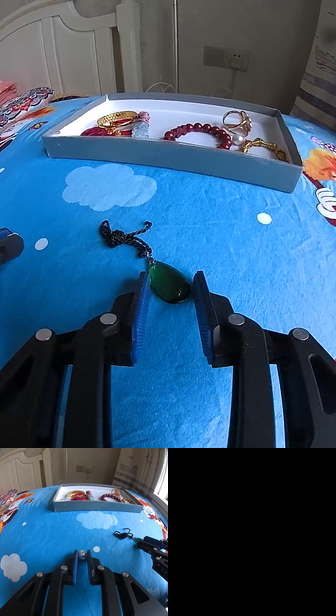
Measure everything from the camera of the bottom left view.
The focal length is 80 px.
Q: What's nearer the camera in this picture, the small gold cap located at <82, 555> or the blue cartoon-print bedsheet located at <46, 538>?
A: The small gold cap
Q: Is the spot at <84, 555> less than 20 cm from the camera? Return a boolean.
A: True
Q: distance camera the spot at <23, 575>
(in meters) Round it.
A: 0.09 m
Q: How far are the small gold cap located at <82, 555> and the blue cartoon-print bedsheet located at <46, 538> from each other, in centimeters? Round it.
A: 8 cm
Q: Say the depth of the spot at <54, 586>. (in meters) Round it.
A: 0.05 m
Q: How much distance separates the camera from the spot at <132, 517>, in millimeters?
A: 209 mm
